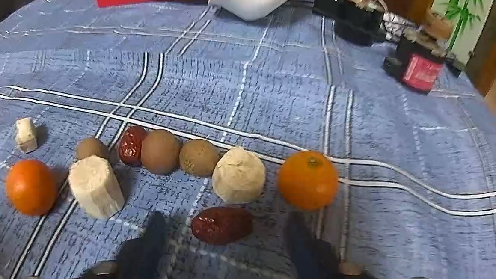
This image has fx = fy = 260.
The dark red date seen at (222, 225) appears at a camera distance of 12 centimeters.
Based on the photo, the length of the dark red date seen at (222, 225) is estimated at 3 centimeters.
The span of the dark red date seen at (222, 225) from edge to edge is 2 centimeters.
